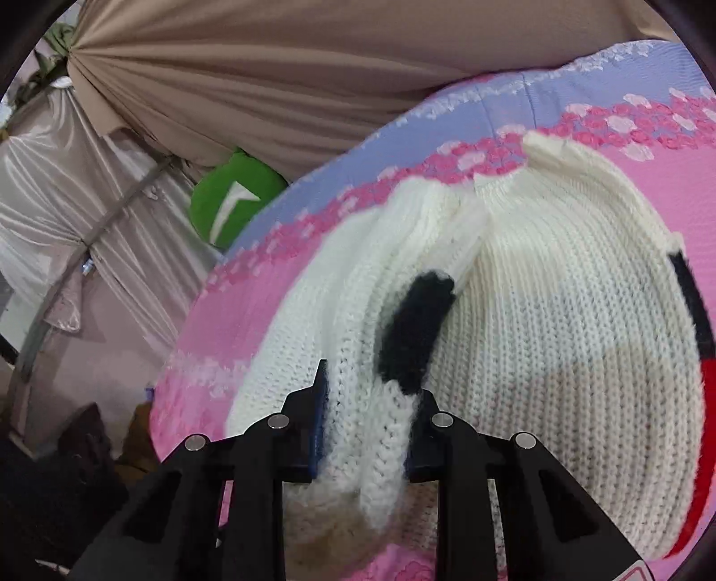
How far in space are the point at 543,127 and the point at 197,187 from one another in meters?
0.971

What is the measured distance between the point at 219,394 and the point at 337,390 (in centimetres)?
33.0

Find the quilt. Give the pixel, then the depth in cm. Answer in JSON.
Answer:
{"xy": [278, 286], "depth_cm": 39.9}

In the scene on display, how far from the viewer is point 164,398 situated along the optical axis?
531 millimetres

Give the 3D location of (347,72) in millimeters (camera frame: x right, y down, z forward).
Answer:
(-26, -465, 421)

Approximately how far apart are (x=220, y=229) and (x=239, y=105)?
41.8cm

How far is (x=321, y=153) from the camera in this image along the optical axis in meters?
0.679

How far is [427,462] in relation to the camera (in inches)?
2.61

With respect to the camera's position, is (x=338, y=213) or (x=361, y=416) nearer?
(x=361, y=416)

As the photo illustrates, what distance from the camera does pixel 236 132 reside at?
62.6cm

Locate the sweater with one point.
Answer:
(560,335)

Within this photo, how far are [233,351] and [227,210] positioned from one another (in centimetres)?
58.6

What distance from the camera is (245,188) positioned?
75.3 centimetres

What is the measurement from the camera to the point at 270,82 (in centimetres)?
47.5

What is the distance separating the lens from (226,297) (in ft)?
1.838

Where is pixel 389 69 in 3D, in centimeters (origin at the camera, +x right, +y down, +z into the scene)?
(5.8, -45.1, 39.8)

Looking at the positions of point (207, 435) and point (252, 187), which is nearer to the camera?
point (207, 435)

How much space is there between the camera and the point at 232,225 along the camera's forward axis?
0.810m

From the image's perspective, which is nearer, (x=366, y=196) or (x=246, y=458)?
(x=246, y=458)
